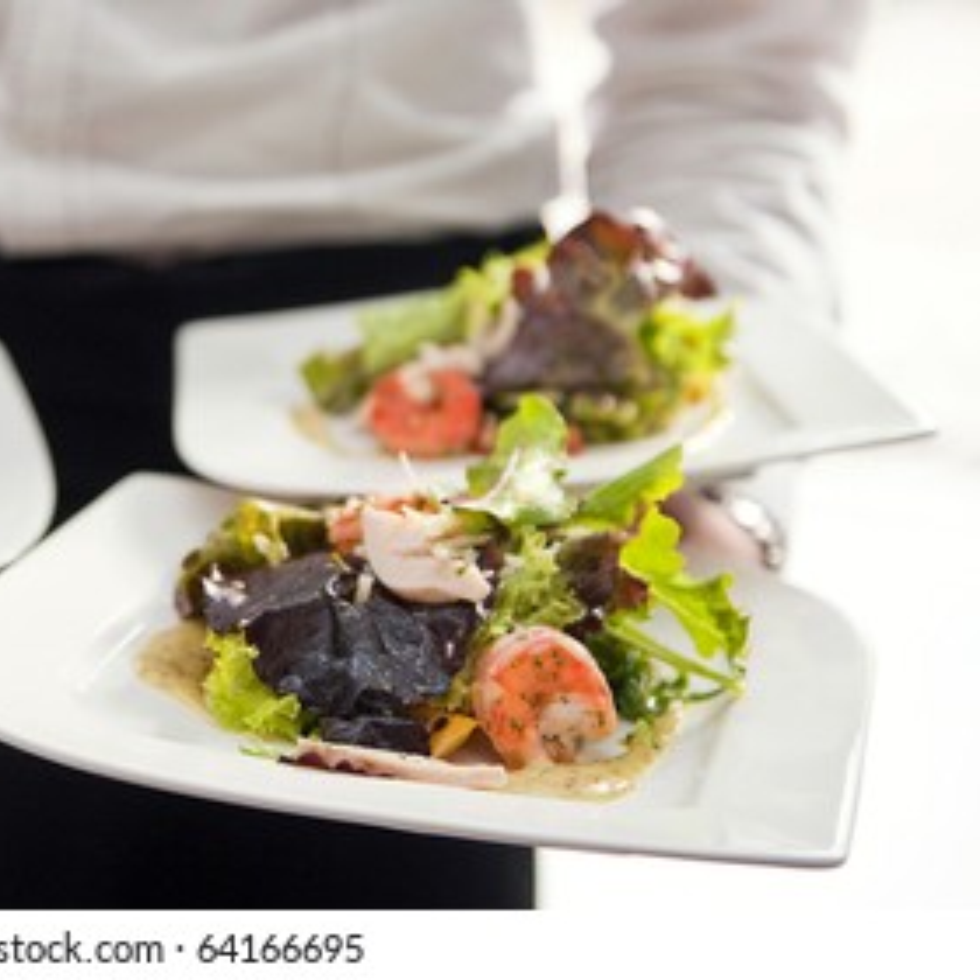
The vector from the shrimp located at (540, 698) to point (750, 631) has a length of 8.1 centimeters.
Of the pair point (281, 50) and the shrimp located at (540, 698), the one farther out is point (281, 50).
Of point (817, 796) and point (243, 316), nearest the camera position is point (817, 796).
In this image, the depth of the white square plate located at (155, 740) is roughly 109.6 centimeters.
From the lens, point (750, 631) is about 118.4 centimeters away.
